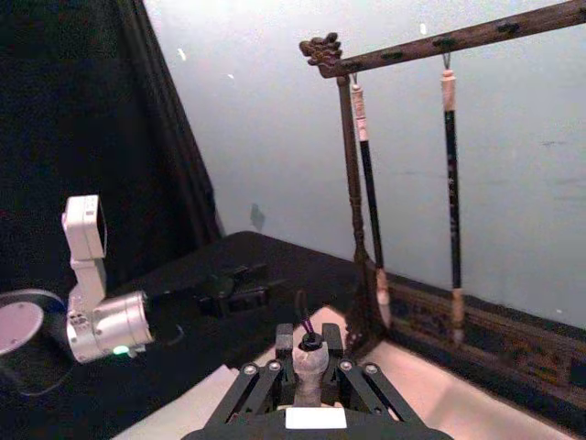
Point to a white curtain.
I don't see the white curtain anywhere in the frame.
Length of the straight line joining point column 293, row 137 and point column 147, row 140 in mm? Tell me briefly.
I get 464 mm.
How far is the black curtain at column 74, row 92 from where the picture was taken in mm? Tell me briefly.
Looks like 821 mm.
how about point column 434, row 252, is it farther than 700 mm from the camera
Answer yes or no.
no
